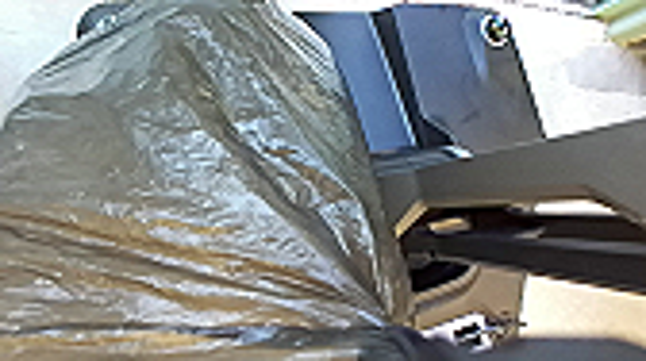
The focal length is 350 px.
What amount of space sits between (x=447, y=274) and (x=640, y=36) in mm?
1206

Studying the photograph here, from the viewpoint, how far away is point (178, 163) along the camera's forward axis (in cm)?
14.0

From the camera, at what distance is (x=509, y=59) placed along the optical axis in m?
0.577

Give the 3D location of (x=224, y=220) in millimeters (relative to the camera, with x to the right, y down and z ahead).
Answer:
(-37, 15, 131)

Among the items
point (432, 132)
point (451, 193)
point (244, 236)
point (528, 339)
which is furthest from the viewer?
point (432, 132)

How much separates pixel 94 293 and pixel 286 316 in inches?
2.70

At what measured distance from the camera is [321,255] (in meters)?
0.129

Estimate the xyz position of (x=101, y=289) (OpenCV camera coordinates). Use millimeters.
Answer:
(-78, 39, 123)

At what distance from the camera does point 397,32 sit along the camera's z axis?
53.4 centimetres

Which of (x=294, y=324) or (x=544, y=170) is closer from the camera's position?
(x=294, y=324)

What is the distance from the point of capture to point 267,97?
0.552 ft

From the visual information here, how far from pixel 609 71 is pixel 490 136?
1.022m

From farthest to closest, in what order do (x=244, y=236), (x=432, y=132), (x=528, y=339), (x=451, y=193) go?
(x=432, y=132) > (x=451, y=193) > (x=244, y=236) > (x=528, y=339)

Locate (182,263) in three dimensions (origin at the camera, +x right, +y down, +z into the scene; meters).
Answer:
(-0.050, 0.030, 0.126)

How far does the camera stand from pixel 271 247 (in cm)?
12.7

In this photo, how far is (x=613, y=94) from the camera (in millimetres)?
1192

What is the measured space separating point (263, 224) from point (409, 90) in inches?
16.47

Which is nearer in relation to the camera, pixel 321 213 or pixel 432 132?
pixel 321 213

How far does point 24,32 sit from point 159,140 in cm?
69.5

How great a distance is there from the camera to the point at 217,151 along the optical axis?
144 mm

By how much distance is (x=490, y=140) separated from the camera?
1.740 feet

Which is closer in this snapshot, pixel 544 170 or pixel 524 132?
pixel 544 170

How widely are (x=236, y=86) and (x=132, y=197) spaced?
0.069m
